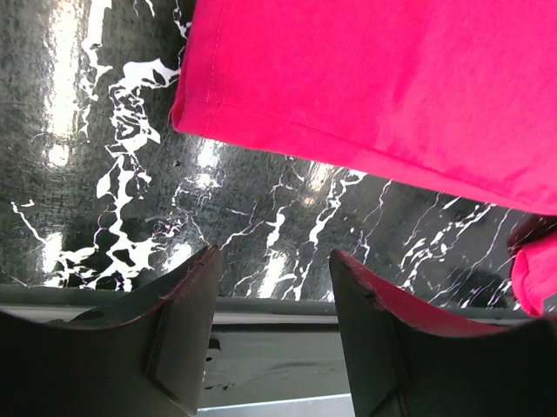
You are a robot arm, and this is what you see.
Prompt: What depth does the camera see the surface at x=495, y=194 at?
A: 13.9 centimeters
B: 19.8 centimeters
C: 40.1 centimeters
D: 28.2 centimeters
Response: D

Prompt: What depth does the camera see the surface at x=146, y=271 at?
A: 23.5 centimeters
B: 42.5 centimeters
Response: A

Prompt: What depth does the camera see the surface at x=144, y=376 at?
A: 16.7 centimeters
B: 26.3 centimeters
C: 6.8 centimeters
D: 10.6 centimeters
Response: C

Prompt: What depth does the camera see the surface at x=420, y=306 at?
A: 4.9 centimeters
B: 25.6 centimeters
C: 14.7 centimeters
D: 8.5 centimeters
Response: D

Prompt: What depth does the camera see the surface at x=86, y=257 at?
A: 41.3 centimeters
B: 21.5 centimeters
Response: B

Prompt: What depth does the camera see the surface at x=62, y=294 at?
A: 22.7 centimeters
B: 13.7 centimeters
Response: A

